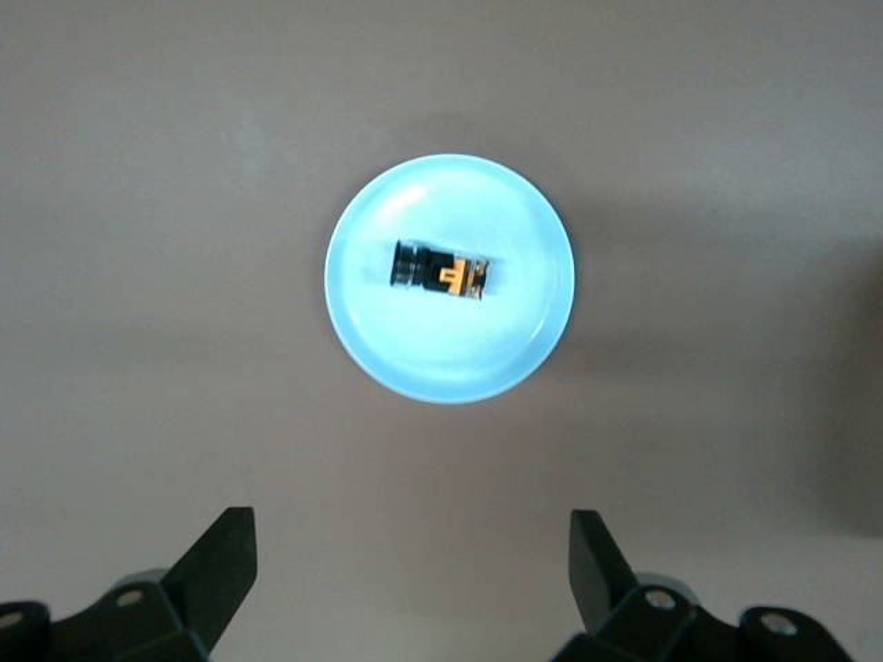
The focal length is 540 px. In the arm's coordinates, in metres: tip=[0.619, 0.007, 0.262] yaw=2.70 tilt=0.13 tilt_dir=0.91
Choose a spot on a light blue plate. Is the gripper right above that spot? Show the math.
Light blue plate: pixel (439, 348)
Where the gripper would land: (442, 342)
Gap right in the picture: about -0.003 m
Gap up in the picture: about -0.005 m
Picture right, in the arm's axes = (cos(yaw), sin(yaw)) = (cos(2.70), sin(2.70)) = (-0.904, 0.427)
Picture up, in the arm's axes = (-sin(yaw), cos(yaw)) = (-0.427, -0.904)
Move = gap right * picture right + gap up * picture up = -0.003 * (-0.904, 0.427) + (-0.005) * (-0.427, -0.904) = (0.005, 0.003) m
Goal = tip + move = (0.619, 0.007) + (0.005, 0.003) = (0.624, 0.010) m
Length of the move = sqrt(0.005^2 + 0.003^2) = 0.006 m
Lined up (within 0.02 m)? 0.006 < 0.02, so yes
